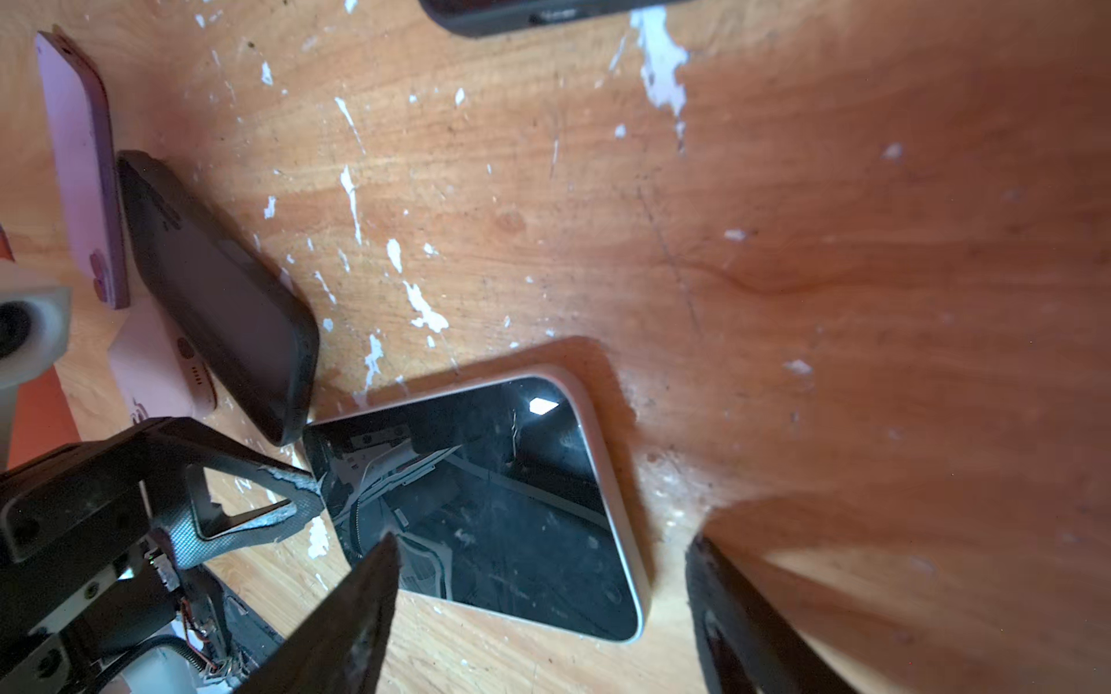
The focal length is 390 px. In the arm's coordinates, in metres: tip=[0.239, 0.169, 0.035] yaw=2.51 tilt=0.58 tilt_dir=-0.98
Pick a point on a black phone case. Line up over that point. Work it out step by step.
Black phone case: at (148, 181)
Spot straight below the gripper: (560, 529)
Offset right in the picture ≈ -0.218 m
Offset up in the picture ≈ 0.088 m
Picture right, in the arm's axes = (cos(yaw), sin(yaw)) = (cos(2.51), sin(2.51)) = (-0.807, 0.590)
Picture up, in the arm's axes = (-sin(yaw), cos(yaw)) = (-0.590, -0.807)
Move = offset right · picture right + offset up · picture up = -0.218 · (-0.807, 0.590) + 0.088 · (-0.590, -0.807) = (0.124, -0.200) m
New position = tip + move = (0.239, 0.169) + (0.124, -0.200) = (0.363, -0.031) m
Distance to move = √(0.124² + (-0.200)²) = 0.235 m
Lined up before the move (within 0.02 m)? 0.235 ≥ 0.02, so no
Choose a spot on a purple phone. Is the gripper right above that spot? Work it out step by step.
Purple phone: at (83, 152)
Spot straight below the gripper: (560, 529)
Offset right in the picture ≈ -0.322 m
Offset up in the picture ≈ 0.108 m
Picture right, in the arm's axes = (cos(yaw), sin(yaw)) = (cos(2.51), sin(2.51)) = (-0.807, 0.590)
Picture up, in the arm's axes = (-sin(yaw), cos(yaw)) = (-0.590, -0.807)
Move = offset right · picture right + offset up · picture up = -0.322 · (-0.807, 0.590) + 0.108 · (-0.590, -0.807) = (0.196, -0.277) m
New position = tip + move = (0.239, 0.169) + (0.196, -0.277) = (0.435, -0.108) m
Distance to move = √(0.196² + (-0.277)²) = 0.339 m
Lined up (within 0.02 m)? 0.339 ≥ 0.02, so no
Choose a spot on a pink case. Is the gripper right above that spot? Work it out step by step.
Pink case: at (159, 372)
Spot straight below the gripper: (560, 529)
Offset right in the picture ≈ -0.282 m
Offset up in the picture ≈ -0.014 m (as if seen from straight overhead; perspective puts the point's pixel above the landing spot)
Picture right, in the arm's axes = (cos(yaw), sin(yaw)) = (cos(2.51), sin(2.51)) = (-0.807, 0.590)
Picture up, in the arm's axes = (-sin(yaw), cos(yaw)) = (-0.590, -0.807)
Move = offset right · picture right + offset up · picture up = -0.282 · (-0.807, 0.590) + (-0.014) · (-0.590, -0.807) = (0.236, -0.155) m
New position = tip + move = (0.239, 0.169) + (0.236, -0.155) = (0.475, 0.014) m
Distance to move = √(0.236² + (-0.155)²) = 0.282 m
Lined up (within 0.02 m)? 0.282 ≥ 0.02, so no
